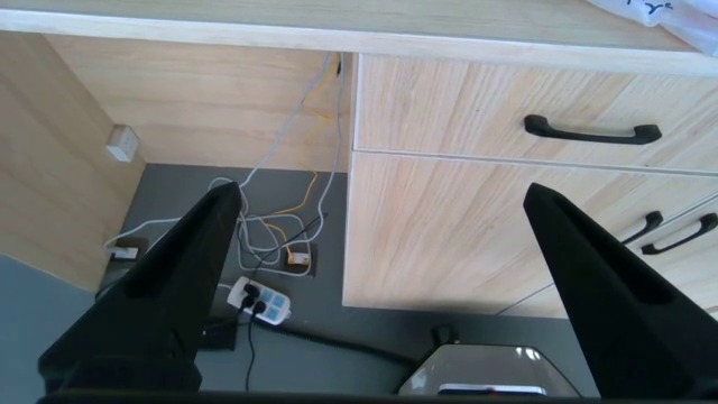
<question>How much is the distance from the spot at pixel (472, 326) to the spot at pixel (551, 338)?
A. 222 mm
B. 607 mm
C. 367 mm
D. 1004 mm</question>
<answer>A. 222 mm</answer>
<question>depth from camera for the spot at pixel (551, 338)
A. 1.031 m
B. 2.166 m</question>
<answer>A. 1.031 m</answer>
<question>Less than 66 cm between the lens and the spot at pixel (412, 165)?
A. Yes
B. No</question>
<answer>A. Yes</answer>
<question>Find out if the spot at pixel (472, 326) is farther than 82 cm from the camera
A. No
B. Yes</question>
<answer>B. Yes</answer>
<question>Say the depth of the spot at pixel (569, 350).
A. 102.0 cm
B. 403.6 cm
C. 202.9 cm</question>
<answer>A. 102.0 cm</answer>
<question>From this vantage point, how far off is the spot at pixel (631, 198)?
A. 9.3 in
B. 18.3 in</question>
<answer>B. 18.3 in</answer>
